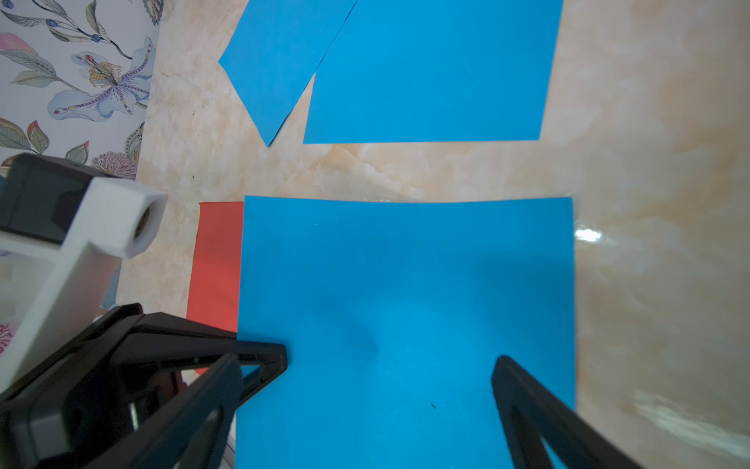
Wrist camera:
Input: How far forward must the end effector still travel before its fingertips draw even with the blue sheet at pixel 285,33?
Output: 28 centimetres
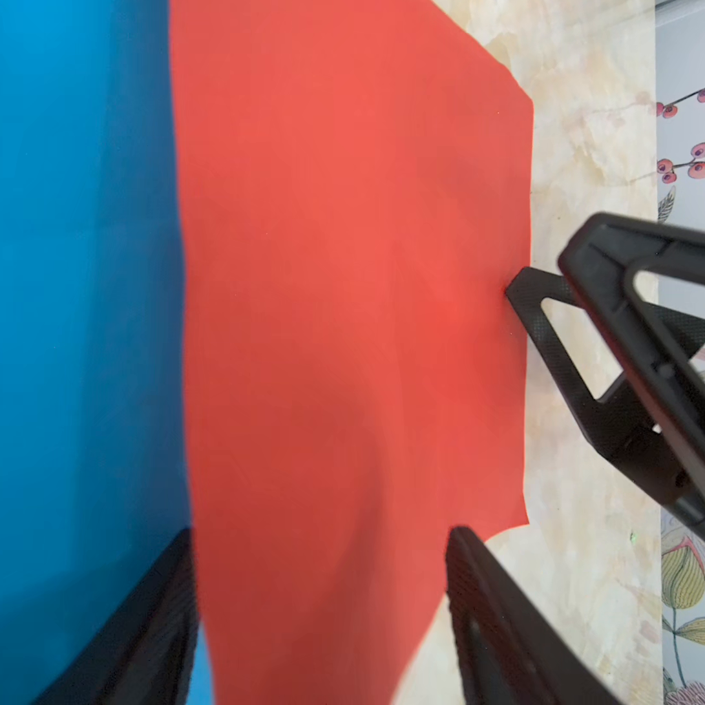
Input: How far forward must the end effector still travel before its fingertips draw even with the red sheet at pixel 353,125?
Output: 8 centimetres
